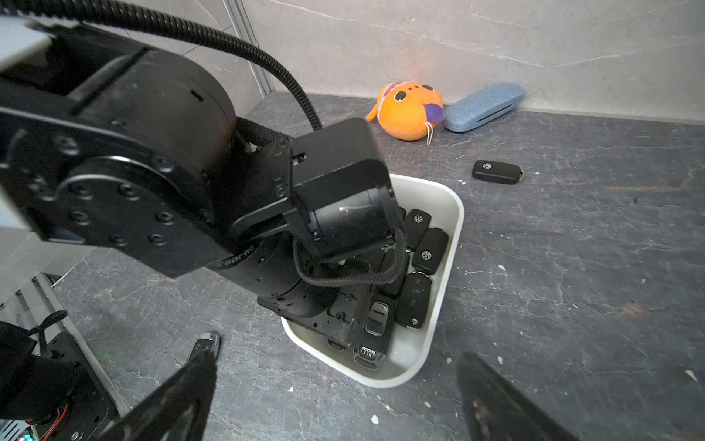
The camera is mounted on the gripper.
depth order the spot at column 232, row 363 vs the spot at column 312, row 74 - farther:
the spot at column 312, row 74
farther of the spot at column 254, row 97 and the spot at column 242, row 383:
the spot at column 254, row 97
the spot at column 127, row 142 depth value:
76 millimeters
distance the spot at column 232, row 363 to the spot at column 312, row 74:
702 millimeters
